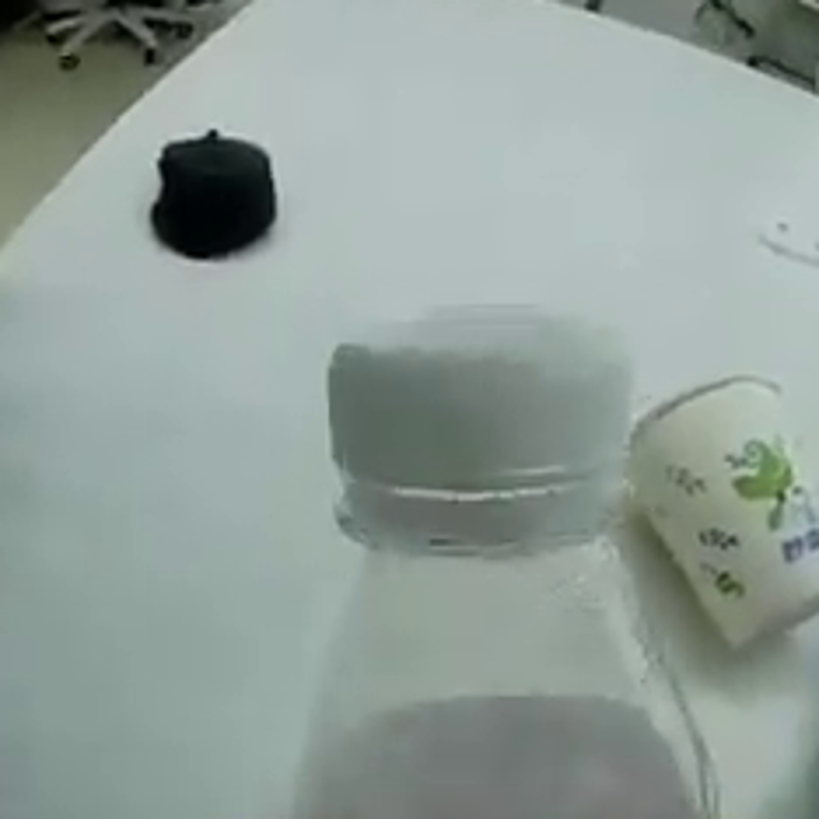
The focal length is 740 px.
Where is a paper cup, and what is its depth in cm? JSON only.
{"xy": [719, 484], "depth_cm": 23.6}
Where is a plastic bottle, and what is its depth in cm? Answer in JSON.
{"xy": [509, 792], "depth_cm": 7.7}
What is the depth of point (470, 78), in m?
0.55
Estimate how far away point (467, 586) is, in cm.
7.7
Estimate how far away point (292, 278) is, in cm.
32.4
